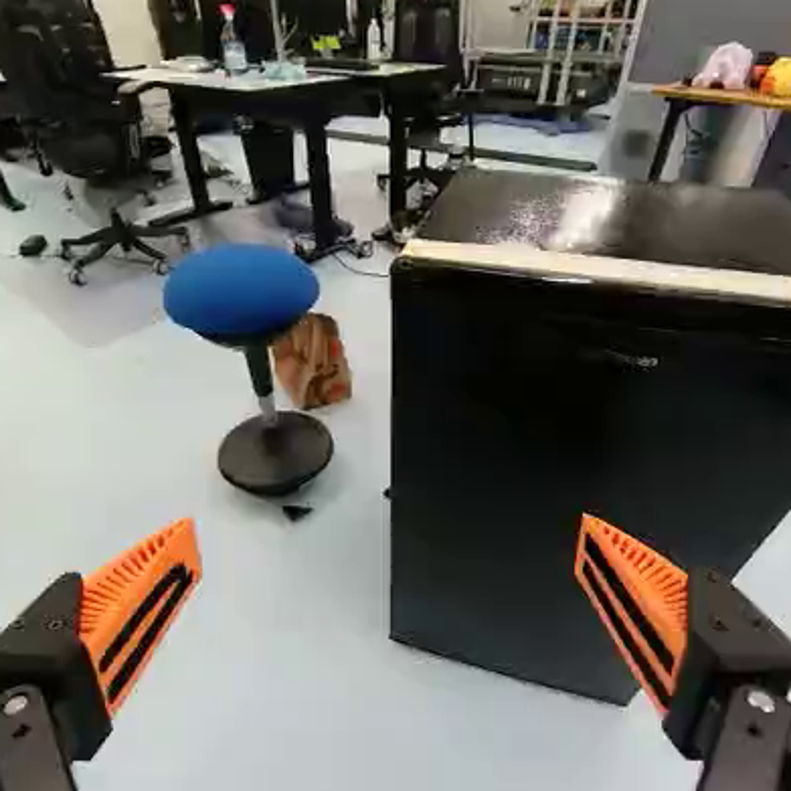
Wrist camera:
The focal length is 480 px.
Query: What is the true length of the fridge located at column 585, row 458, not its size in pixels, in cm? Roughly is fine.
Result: 93 cm
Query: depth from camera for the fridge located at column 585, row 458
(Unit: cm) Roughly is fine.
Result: 55 cm
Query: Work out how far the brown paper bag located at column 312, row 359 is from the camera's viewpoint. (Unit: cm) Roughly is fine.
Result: 143 cm
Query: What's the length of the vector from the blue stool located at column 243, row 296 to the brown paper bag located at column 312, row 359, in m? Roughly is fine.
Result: 0.54 m
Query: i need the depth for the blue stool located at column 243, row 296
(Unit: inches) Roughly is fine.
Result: 35 in
